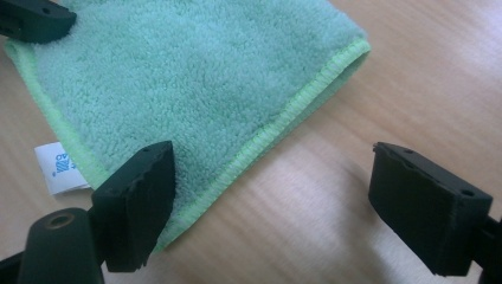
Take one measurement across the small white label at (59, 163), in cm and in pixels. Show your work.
Real size: about 2.1 cm
Edges: (52, 144), (69, 189)
Apparent size = sqrt((69 - 52)^2 + (189 - 144)^2) = 48 px
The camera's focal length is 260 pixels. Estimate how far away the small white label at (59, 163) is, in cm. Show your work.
Distance from the camera = focal length * real size / apparent size = 260 * 2.1 / 48 = 11.4 cm
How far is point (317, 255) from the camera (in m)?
0.096
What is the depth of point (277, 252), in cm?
9.7
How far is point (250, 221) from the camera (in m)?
0.101
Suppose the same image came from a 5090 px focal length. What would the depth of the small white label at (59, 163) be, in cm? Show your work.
Distance from the camera = focal length * real size / apparent size = 5090 * 2.1 / 48 = 222.7 cm
